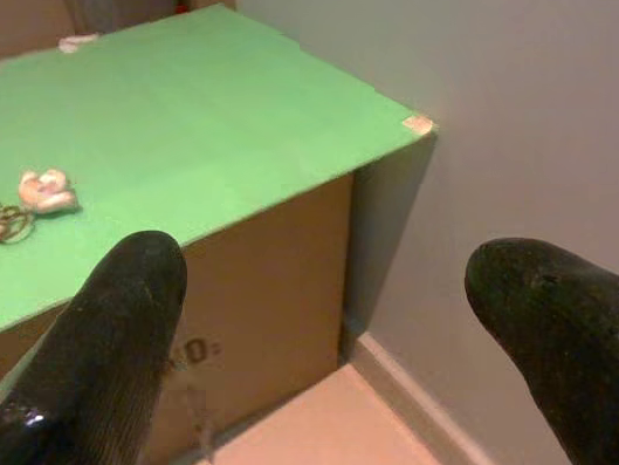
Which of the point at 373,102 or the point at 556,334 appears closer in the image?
the point at 556,334

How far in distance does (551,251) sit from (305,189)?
0.30m

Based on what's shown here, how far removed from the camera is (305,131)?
445 millimetres

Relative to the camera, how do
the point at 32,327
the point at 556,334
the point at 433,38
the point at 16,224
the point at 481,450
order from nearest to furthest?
the point at 556,334, the point at 32,327, the point at 16,224, the point at 433,38, the point at 481,450

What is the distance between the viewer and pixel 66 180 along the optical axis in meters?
0.36

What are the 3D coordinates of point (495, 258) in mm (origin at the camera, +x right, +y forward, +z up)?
(36, 92, -5)

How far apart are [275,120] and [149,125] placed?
121mm

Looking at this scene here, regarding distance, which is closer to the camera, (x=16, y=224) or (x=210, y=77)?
(x=16, y=224)

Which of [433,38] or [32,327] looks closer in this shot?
[32,327]

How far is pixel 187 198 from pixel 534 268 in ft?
1.04

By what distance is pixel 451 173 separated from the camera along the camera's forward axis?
47.0 centimetres

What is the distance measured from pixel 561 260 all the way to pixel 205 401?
0.62 m

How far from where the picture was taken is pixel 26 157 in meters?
0.42

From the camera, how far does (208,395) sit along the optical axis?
626mm

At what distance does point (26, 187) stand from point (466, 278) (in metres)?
0.34

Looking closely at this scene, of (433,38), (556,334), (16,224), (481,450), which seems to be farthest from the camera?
(481,450)

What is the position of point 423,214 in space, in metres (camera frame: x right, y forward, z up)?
(0.126, 0.529, 0.019)

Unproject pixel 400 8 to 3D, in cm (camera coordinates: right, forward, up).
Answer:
(8.5, 44.6, 20.9)

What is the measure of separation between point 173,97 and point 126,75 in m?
0.09

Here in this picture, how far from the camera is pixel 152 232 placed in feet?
0.31

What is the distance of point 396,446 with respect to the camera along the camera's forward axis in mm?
716

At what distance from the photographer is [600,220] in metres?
0.36

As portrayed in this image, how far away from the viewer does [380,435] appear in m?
0.73
